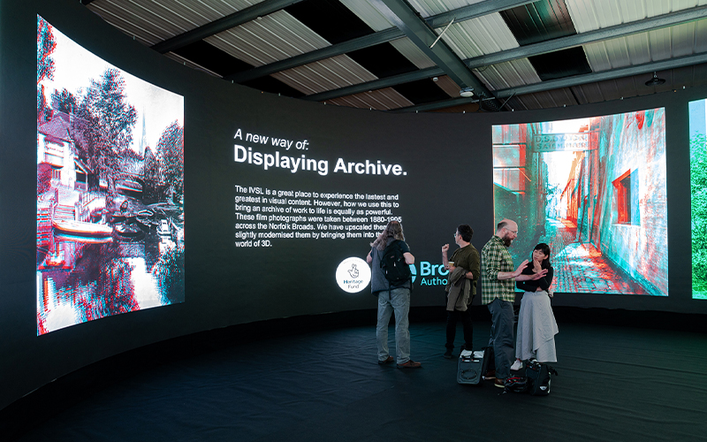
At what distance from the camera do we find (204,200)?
5.48m

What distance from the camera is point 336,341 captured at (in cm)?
582

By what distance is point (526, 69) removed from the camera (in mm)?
7867

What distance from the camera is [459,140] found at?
786cm

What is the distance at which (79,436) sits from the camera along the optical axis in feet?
9.46

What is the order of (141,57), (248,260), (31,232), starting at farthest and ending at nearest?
1. (248,260)
2. (141,57)
3. (31,232)

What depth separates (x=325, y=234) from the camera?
22.6 feet

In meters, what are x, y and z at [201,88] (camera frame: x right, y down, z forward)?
(-1.94, -1.68, 5.50)

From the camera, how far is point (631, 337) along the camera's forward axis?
238 inches

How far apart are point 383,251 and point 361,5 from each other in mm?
3482

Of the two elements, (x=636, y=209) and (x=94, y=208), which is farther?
(x=636, y=209)

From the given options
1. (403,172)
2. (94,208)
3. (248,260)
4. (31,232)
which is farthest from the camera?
(403,172)

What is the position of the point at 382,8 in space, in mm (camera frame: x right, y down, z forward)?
(370, -2737, 5566)

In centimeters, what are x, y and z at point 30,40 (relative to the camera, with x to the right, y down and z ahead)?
(-233, -131, 312)

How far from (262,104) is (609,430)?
5.53 meters

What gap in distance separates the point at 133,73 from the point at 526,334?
15.2 ft

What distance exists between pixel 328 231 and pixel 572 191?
13.7 ft

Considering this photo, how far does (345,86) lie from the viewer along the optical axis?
8664 mm

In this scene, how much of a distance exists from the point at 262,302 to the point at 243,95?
2955mm

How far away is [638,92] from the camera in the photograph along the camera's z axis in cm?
843

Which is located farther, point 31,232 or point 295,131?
point 295,131

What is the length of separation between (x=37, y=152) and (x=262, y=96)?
3566 mm

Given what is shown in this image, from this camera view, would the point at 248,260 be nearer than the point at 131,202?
No
